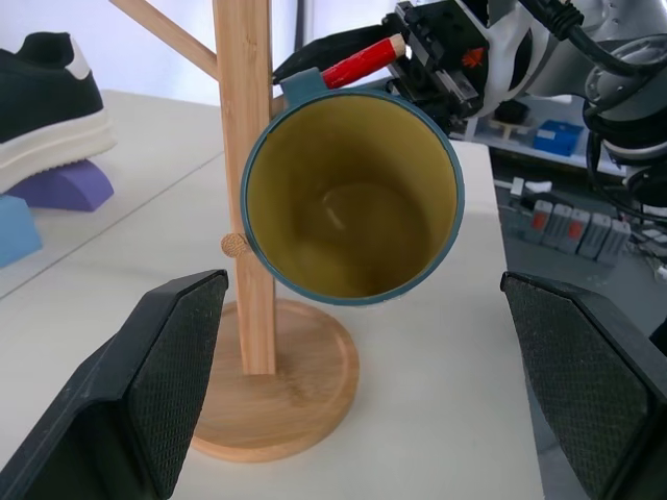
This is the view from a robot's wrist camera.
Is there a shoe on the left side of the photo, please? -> Yes, a dark shoe with a white sole is on the left side.
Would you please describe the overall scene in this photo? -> A mug with a yellowish inside and a blue-grey rim hangs on a wooden stand with a round base, on a white table. A dark shoe with a white sole sits on a purple support to the left, and a robot arm reaches in from the upper right. Black gripper fingers frame the view at the bottom left and right.
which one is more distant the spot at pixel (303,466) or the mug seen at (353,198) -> spot at pixel (303,466)
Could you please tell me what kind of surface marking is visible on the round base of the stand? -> Wood grain
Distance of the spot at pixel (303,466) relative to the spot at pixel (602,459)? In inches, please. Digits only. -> 7.4
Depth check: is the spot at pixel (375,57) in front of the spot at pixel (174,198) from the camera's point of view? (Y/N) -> Y
